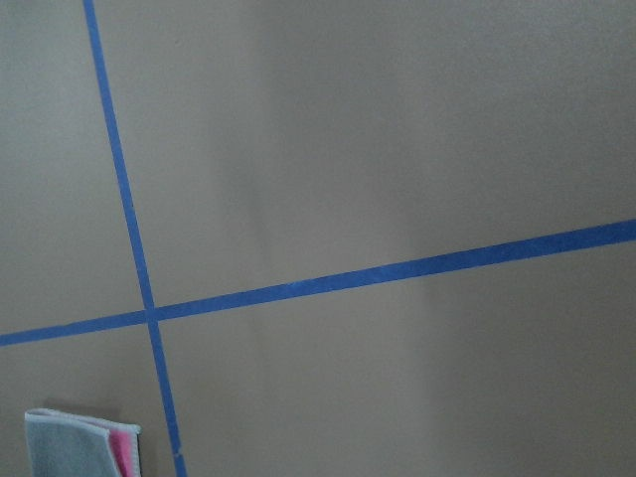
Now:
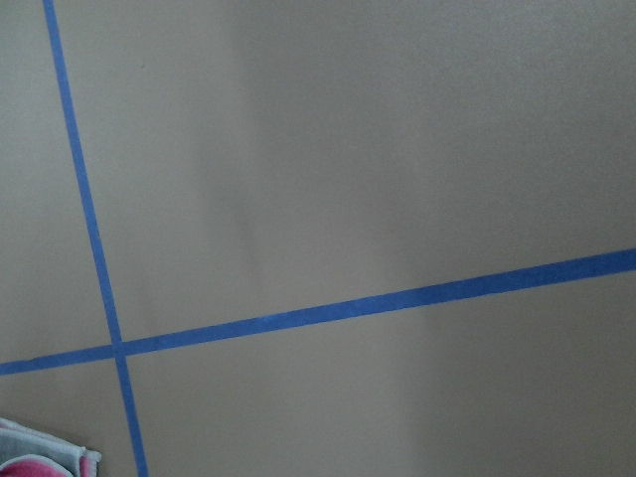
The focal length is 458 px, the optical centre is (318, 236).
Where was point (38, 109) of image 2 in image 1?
[74, 85]
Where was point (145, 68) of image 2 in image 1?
[178, 42]
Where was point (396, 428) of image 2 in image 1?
[418, 390]
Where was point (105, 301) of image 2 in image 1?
[139, 269]
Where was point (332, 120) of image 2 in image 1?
[360, 91]
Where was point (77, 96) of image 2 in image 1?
[111, 72]
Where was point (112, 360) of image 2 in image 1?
[145, 325]
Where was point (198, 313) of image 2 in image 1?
[227, 280]
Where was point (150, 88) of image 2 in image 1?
[182, 63]
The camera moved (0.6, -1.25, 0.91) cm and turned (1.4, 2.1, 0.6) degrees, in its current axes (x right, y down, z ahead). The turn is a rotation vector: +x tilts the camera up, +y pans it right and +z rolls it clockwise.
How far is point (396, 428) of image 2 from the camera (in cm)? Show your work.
In image 1: (418, 390)
Lens distortion: small
Without the rotation = (418, 390) rotated by (-1.4, -2.1, -0.6) degrees = (403, 400)
Shift in y = 400 − 428 = -28 px
Pixels from centre = 400 − 236 = 164 px
Depth = (focal length × move down − pixels from centre × move ahead) ÷ shift = (458 × (-1.25) − 164 × 0.91) ÷ (-28) = (-572.5 − 149.24) ÷ (-28) = -721.74 ÷ (-28) = 25.8 cm
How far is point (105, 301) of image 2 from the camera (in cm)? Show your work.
In image 1: (139, 269)
Lens distortion: small
Without the rotation = (139, 269) rotated by (-1.4, -2.1, -0.6) degrees = (119, 283)
Shift in y = 283 − 301 = -18 px
Pixels from centre = 283 − 236 = 47 px
Depth = (focal length × move down − pixels from centre × move ahead) ÷ shift = (458 × (-1.25) − 47 × 0.91) ÷ (-18) = (-572.5 − 42.77) ÷ (-18) = -615.27 ÷ (-18) = 34.2 cm
